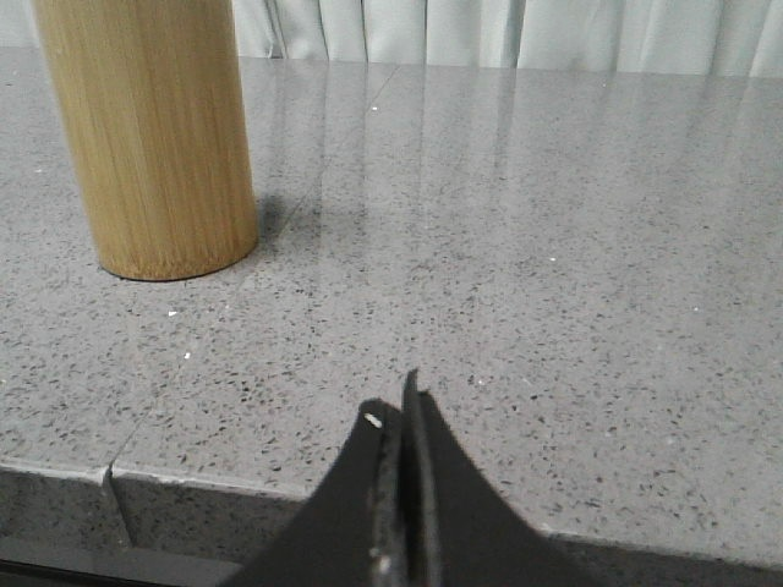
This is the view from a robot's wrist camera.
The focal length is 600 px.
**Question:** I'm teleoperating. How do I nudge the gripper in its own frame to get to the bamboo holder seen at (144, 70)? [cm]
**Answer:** Shift 10cm left, 6cm up and 16cm forward.

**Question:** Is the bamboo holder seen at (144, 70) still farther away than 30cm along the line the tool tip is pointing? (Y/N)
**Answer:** N.

